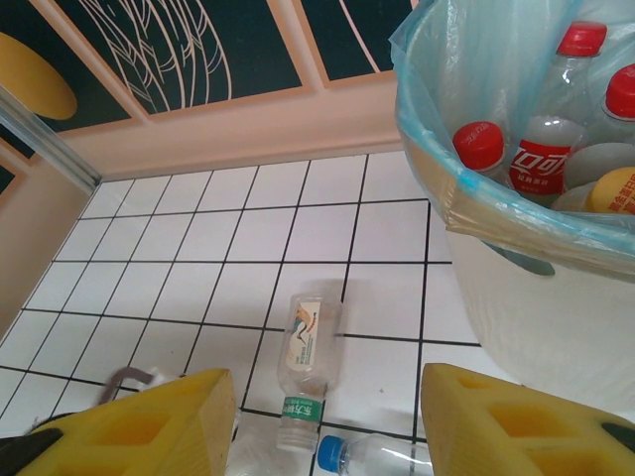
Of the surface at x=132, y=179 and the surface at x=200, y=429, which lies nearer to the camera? the surface at x=200, y=429
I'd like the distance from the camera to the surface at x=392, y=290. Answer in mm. 479 millimeters
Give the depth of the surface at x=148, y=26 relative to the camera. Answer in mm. 554 millimeters
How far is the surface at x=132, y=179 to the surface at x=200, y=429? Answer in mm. 849 millimeters
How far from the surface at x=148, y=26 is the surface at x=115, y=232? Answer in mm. 369 millimeters
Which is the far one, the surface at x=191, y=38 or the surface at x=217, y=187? the surface at x=217, y=187
